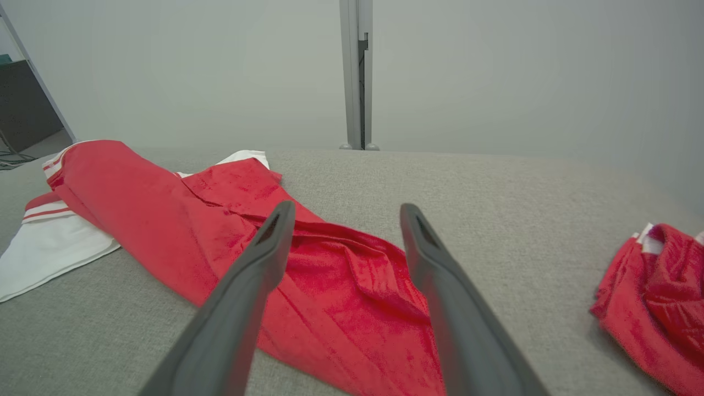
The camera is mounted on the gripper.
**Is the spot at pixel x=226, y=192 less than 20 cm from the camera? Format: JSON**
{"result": false}

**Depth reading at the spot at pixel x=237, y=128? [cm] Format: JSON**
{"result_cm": 76.2}

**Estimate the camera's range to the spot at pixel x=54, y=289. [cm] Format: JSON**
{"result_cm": 21.2}

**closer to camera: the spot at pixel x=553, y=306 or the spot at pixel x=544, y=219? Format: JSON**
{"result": "spot at pixel x=553, y=306"}

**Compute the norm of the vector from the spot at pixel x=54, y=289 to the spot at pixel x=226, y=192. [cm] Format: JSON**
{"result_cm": 15.9}

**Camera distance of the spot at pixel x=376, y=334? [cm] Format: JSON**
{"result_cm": 16.8}

